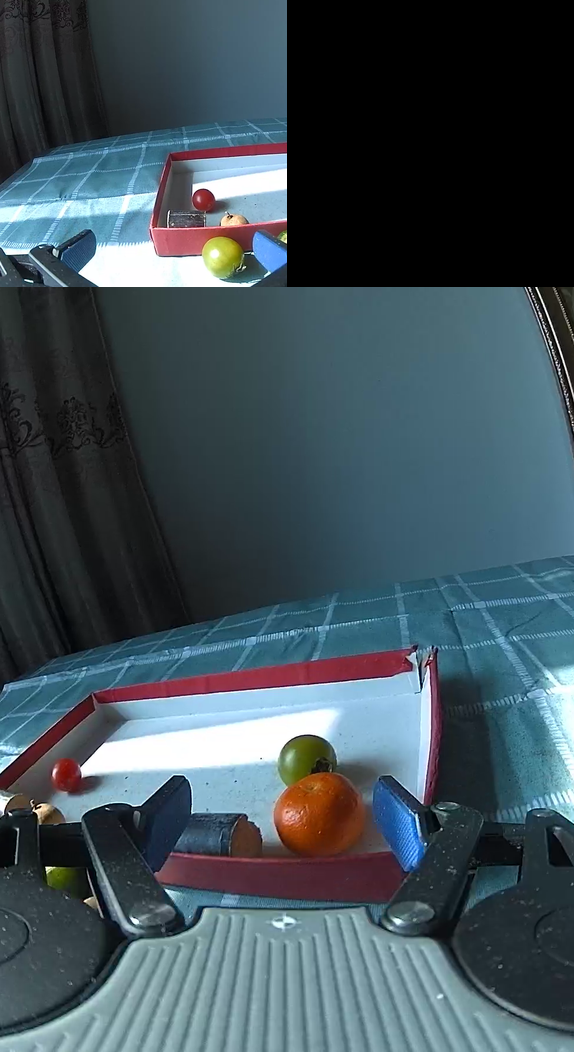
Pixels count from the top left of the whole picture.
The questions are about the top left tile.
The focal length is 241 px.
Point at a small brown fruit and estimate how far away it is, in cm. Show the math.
Pixel: (233, 219)
Endpoints: (221, 219), (245, 218)
Span in the image = sqrt((245 - 221)**2 + (219 - 218)**2) = 24 px
Physical span ~ 2.2 cm
Distance from the camera = focal length * physical span / span in the image = 241 * 2.2 / 24 = 22.1 cm
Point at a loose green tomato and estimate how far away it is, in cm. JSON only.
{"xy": [223, 257], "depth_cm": 16.7}
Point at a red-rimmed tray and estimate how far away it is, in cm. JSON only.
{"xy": [246, 150], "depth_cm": 35.5}
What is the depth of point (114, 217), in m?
0.282
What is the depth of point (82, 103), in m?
1.130
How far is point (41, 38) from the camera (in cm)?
76.0
